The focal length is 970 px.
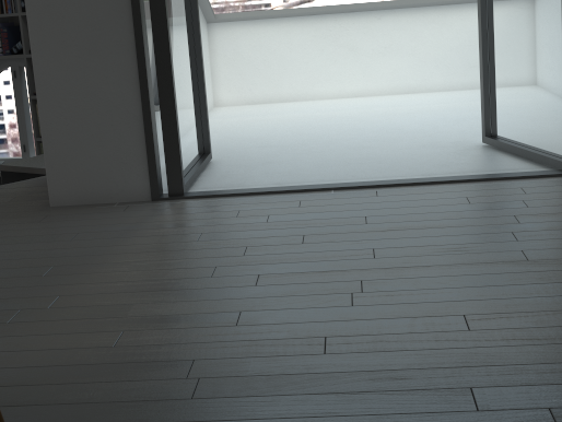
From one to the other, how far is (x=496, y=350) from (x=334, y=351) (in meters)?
0.43

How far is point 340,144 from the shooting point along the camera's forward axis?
6.09 m

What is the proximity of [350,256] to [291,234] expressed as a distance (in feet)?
1.46

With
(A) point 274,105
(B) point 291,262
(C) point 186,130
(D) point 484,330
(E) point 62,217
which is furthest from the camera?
(C) point 186,130

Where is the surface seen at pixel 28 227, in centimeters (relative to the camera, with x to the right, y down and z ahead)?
(-116, 8, 444)

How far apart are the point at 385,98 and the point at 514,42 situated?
1426 cm

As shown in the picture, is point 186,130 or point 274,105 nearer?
point 274,105

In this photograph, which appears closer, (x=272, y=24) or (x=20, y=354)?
(x=20, y=354)

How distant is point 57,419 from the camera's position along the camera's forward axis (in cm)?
236

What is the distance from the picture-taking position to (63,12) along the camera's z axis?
4657 mm

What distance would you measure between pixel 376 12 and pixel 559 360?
626cm

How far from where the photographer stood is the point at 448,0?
826 cm

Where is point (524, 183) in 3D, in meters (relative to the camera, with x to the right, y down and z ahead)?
(1.15, -0.13, 4.59)

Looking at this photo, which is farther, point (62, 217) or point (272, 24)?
point (272, 24)

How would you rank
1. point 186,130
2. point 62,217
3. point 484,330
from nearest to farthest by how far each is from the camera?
point 484,330 → point 62,217 → point 186,130

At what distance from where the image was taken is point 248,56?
8.55 meters

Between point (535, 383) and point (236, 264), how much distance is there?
1.47m

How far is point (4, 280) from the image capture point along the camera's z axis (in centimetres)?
361

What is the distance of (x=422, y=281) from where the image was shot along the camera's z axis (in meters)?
3.22

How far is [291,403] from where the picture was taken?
2352 millimetres

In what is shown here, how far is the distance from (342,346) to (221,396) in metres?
0.43

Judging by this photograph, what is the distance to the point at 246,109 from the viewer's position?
27.2ft

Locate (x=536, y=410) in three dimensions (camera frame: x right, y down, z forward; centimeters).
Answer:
(58, 45, 222)
